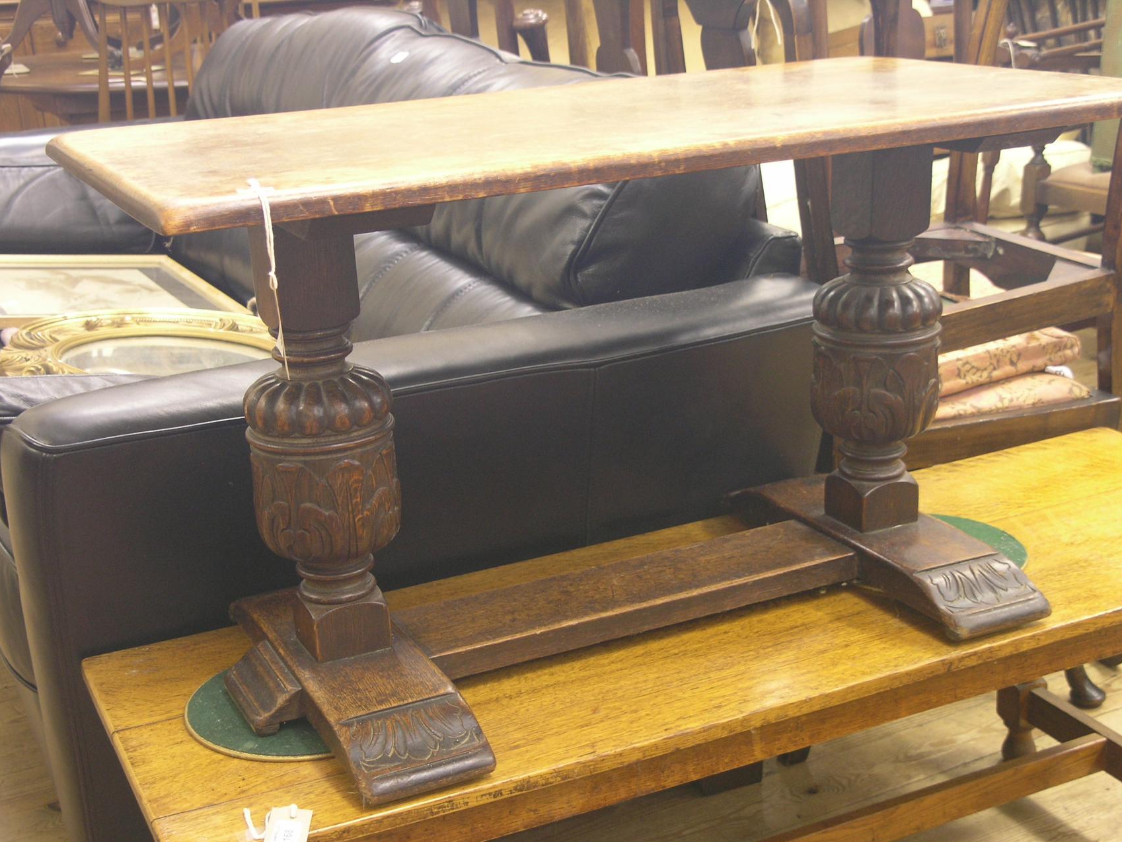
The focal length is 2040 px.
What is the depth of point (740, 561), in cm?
199.8
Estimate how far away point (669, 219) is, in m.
2.250
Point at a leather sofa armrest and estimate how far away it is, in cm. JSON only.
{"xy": [462, 478], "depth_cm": 205.3}
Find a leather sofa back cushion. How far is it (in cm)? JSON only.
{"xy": [504, 227], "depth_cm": 246.1}
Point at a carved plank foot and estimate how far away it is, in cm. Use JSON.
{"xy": [914, 561], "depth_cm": 196.6}
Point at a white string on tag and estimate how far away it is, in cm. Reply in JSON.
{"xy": [272, 270], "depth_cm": 163.5}
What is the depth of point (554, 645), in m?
1.892
